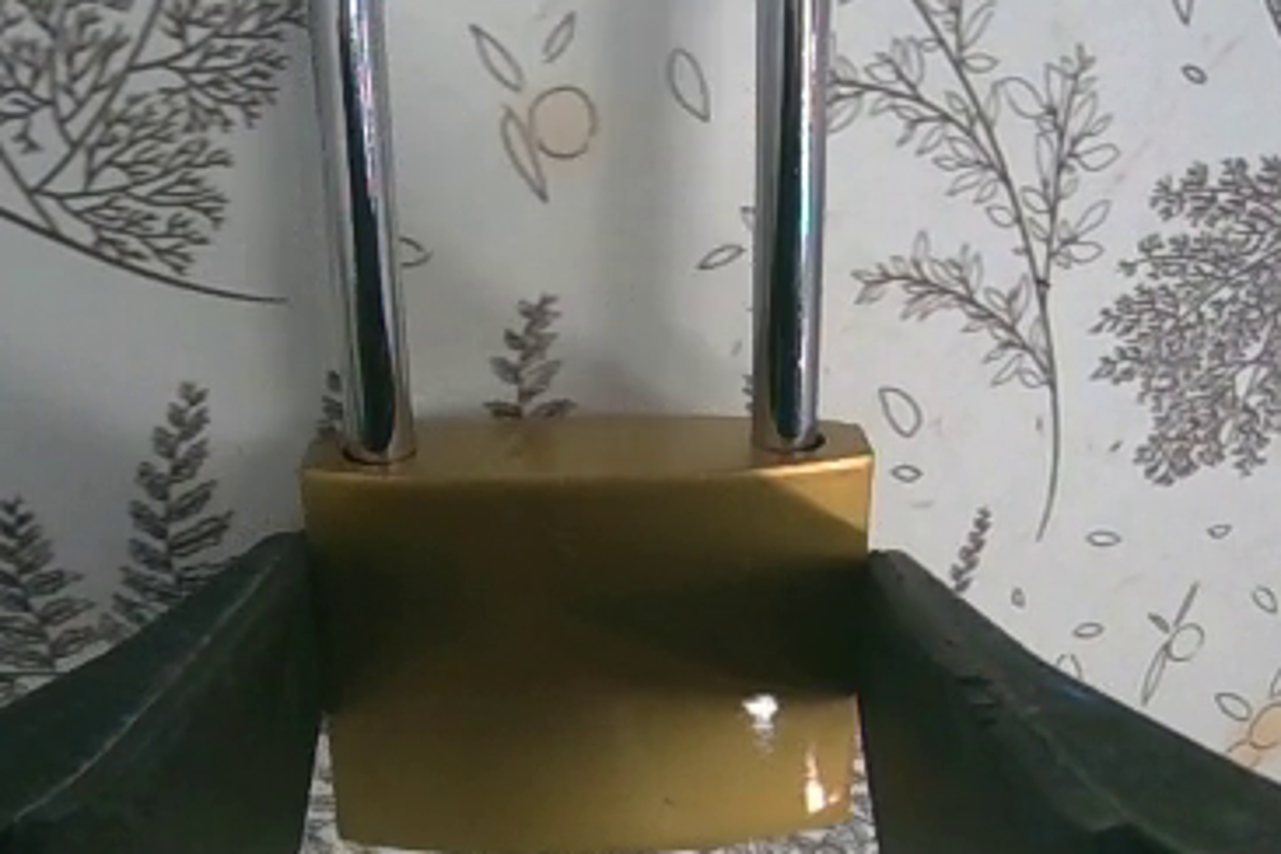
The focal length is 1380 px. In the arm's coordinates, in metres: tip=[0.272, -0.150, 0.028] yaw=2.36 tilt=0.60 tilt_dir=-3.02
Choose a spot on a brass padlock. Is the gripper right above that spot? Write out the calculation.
Brass padlock: at (586, 614)
Going straight down, the gripper lands at: (590, 581)
Gap right in the image ≈ -0.004 m
Gap up in the image ≈ 0.003 m
Image right, in the arm's axes = (cos(yaw), sin(yaw)) = (cos(2.36), sin(2.36)) = (-0.710, 0.704)
Image up, in the arm's axes = (-sin(yaw), cos(yaw)) = (-0.704, -0.710)
Move = gap right × image right + gap up × image up = -0.004 × (-0.710, 0.704) + 0.003 × (-0.704, -0.710) = (0.001, -0.005) m
Target = tip + move = (0.272, -0.150) + (0.001, -0.005) = (0.273, -0.155) m
Distance to move = √(0.001² + (-0.005)²) = 0.005 m
Lined up (within 0.02 m)? 0.005 < 0.02, so yes
